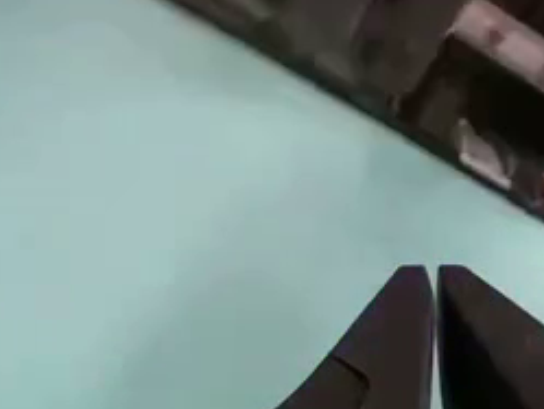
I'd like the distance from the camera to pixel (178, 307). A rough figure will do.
The camera's distance to pixel (178, 307) comes out to 32 cm.
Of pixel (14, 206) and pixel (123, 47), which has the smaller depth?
Depth-wise, of pixel (14, 206) and pixel (123, 47), the nearer is pixel (14, 206).
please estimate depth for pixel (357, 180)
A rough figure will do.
From where the picture was taken, pixel (357, 180) is about 48 cm away.
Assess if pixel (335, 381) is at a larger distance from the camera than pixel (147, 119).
no
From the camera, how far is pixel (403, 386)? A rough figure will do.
From where the picture was taken, pixel (403, 386) is about 7 cm away.
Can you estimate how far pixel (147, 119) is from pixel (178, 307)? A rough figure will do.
The distance separating pixel (178, 307) and pixel (147, 119) is roughly 14 cm.
